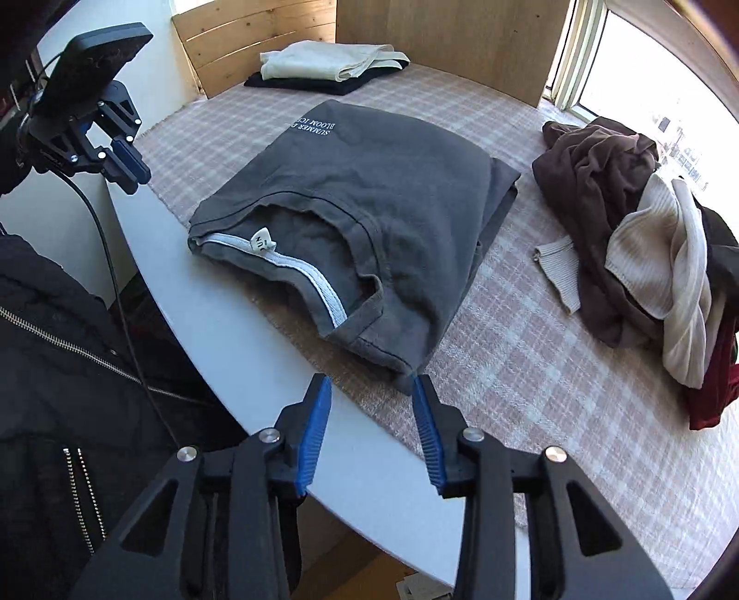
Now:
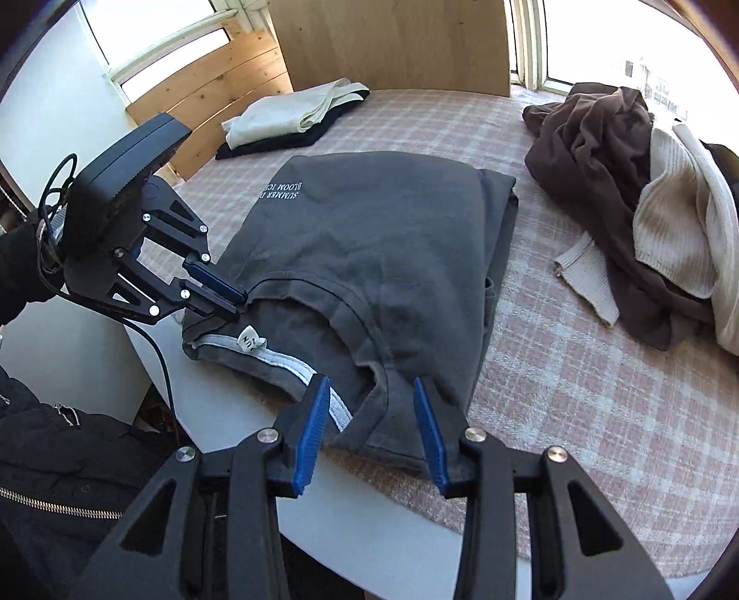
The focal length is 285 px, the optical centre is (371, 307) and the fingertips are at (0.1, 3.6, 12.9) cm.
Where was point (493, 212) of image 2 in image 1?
[495, 194]
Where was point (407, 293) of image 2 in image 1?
[415, 230]
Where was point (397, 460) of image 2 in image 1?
[382, 358]
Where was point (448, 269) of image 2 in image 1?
[451, 224]
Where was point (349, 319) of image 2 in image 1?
[362, 238]
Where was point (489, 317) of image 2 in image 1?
[473, 272]
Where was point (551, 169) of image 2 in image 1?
[553, 176]
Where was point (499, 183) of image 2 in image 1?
[506, 173]
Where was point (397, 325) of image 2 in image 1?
[402, 251]
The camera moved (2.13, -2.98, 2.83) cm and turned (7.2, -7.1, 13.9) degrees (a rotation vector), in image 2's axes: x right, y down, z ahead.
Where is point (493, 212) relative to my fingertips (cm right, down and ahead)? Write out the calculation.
Same point in image 1: (495, 194)
Lens distortion: too large to triangulate
Depth by eye ~ 21.1 cm
Right of the camera ~ 10.1 cm
Down from the camera ~ -7.9 cm
Offset = (right, down, depth) - fingertips = (10.1, -7.9, 21.1) - (0.1, 3.6, 12.9) = (10.0, -11.5, 8.2) cm
Between the fingers? no
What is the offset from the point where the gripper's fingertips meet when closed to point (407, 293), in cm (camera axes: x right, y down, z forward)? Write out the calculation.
Same point in image 1: (415, 230)
Lens distortion: too large to triangulate
Depth by eye ~ 17.4 cm
Right of the camera = (x - centre x) * depth / focal length = (407 - 371) * 17.4 / 285 = 2.2 cm
Down from the camera = (y - centre y) * depth / focal length = (293 - 307) * 17.4 / 285 = -0.9 cm
Offset = (right, down, depth) - fingertips = (2.2, -0.9, 17.4) - (0.1, 3.6, 12.9) = (2.1, -4.5, 4.5) cm
Between the fingers? no
